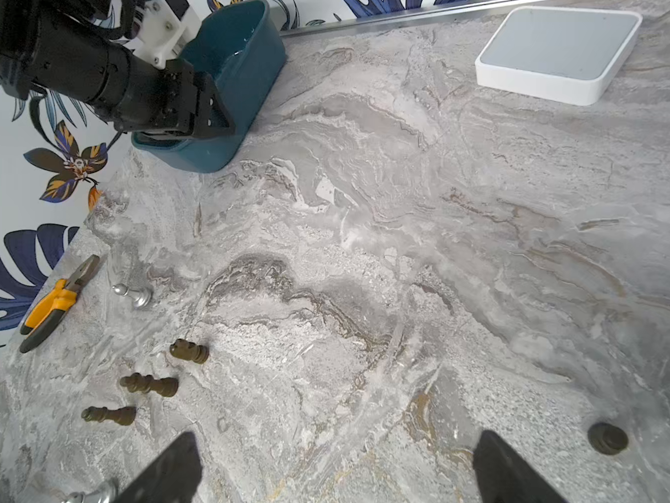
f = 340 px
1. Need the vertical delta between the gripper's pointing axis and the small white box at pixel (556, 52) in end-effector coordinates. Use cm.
10.7 centimeters up
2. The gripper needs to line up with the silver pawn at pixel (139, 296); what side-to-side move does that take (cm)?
25.5 centimeters to the left
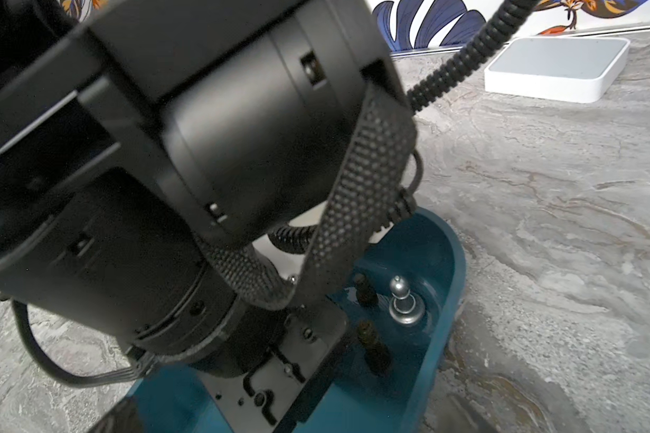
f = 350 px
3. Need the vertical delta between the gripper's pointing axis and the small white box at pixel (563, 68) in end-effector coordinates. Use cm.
5.3 centimeters up
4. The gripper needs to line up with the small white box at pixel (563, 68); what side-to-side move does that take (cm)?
26.0 centimeters to the right
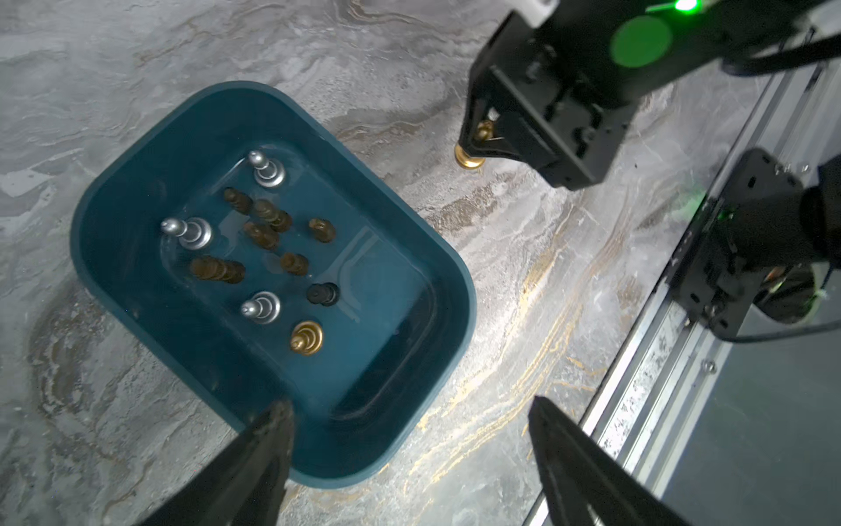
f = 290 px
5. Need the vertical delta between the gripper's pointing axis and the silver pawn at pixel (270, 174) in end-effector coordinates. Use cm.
3.0 centimeters up
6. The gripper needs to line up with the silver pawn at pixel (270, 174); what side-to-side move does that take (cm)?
11.8 centimeters to the left
